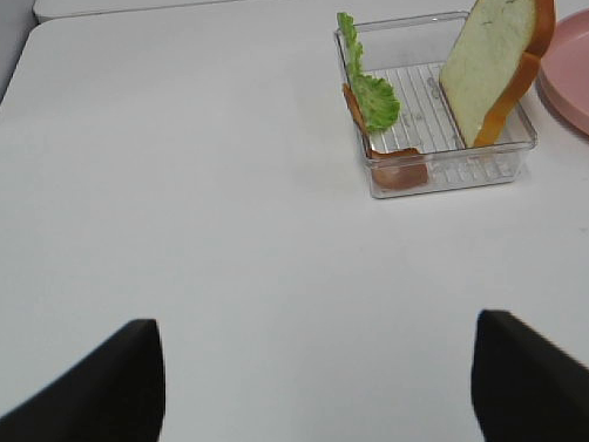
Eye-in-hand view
Depth to the spot at pixel [86, 67], please. Answer: 623 mm from the camera.
From this vantage point, how far off is the spot at pixel [101, 249]? Answer: Maybe 464 mm.
Could you estimate how far the spot at pixel [60, 197] is from the camera? Answer: The depth is 502 mm.
How far is the spot at pixel [465, 338] away from the spot at pixel [86, 67]? Answer: roughly 476 mm
Relative to the camera, is the spot at pixel [432, 355] farther off than the spot at pixel [350, 141]? (Y/N) Answer: N
At what distance from the camera does the spot at pixel [465, 338] appear? Answer: 390 mm from the camera.
If I'm looking through this camera, how far away is the spot at pixel [222, 187]? Answer: It's roughly 496 mm from the lens.
